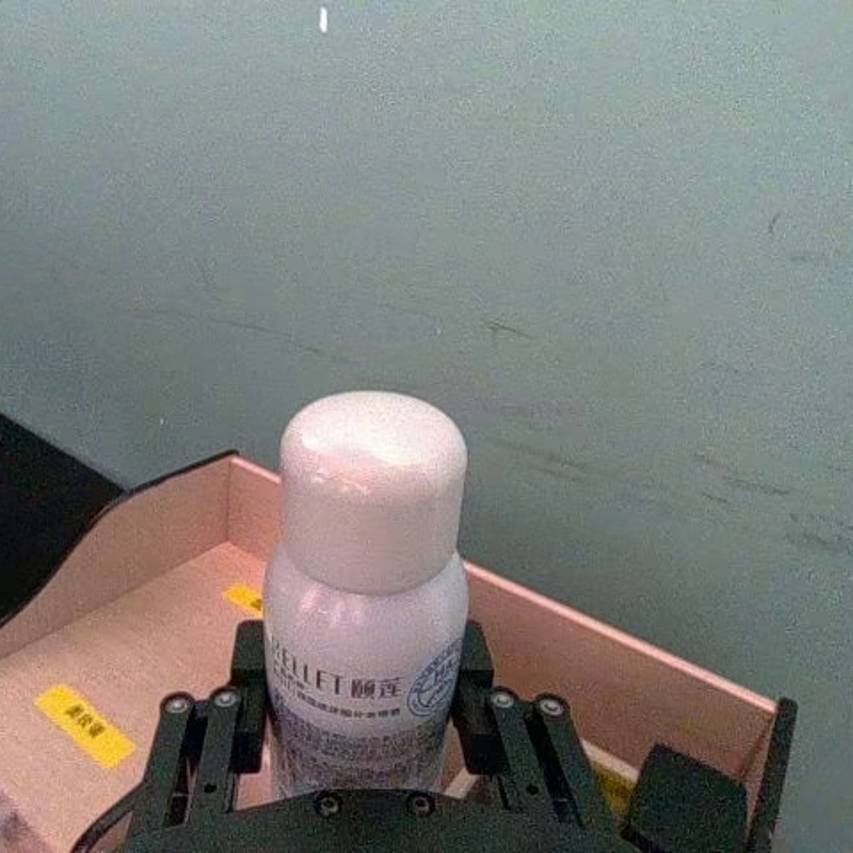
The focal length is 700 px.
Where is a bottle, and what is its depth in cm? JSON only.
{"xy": [363, 587], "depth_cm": 12.0}
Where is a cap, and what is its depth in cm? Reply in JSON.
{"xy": [372, 461], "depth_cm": 11.2}
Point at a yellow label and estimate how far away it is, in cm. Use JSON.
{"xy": [100, 738], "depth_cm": 27.1}
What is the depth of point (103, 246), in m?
0.555
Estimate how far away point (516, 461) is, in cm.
37.1
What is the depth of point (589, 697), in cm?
28.4
